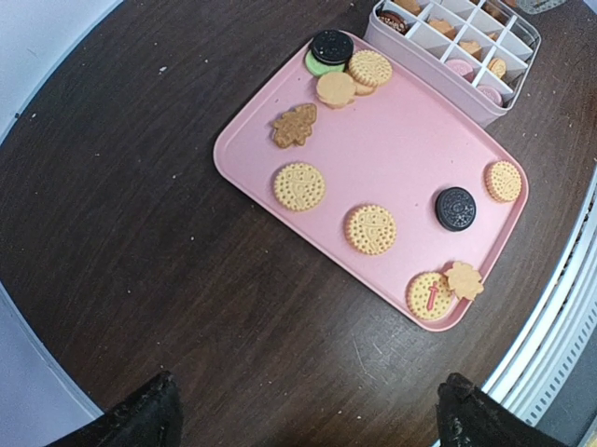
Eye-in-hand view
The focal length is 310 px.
Query: With x increasing rightward, is the step dx from the image centre to the pink tray at (401, 144) positive?
Result: yes
Query: Would you need to add to the pink tray at (401, 144)'s x-coordinate to reach the centre's x?
Result: no
